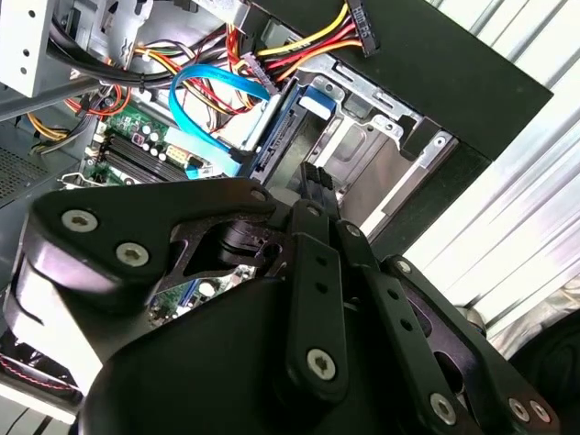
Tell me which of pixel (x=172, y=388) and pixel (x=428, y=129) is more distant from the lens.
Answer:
I'd go with pixel (x=428, y=129).
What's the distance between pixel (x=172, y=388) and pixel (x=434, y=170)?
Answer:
Looks like 0.156 m.
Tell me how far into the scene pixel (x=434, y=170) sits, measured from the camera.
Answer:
Estimated at 0.175 m.
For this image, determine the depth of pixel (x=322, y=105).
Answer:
0.175 m from the camera.
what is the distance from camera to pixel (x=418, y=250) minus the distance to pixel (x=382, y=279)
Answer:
by 0.302 m
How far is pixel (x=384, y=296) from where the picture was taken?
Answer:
Estimated at 0.093 m.
